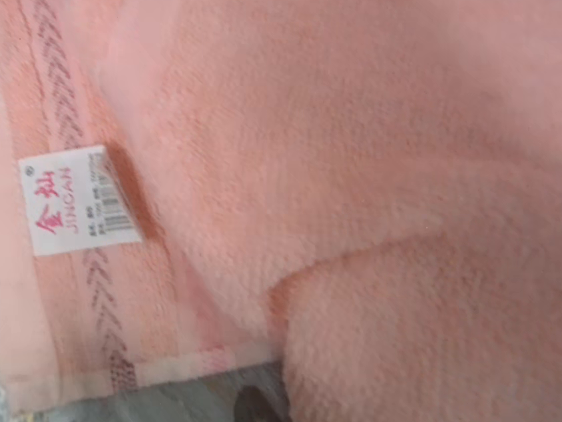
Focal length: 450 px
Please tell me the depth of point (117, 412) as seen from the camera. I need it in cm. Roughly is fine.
The camera is 13 cm from point (117, 412).

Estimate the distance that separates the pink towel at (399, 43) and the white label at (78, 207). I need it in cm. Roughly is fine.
Just about 10 cm.

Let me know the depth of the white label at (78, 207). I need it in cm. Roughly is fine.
Around 12 cm.

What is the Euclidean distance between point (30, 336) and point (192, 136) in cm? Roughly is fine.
Around 7 cm, point to point.

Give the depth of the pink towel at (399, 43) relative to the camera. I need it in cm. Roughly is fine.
13 cm.

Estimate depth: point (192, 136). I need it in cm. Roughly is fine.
Looks like 11 cm.

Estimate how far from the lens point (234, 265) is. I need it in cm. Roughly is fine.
I'd say 11 cm.

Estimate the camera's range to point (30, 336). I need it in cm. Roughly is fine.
The camera is 12 cm from point (30, 336).

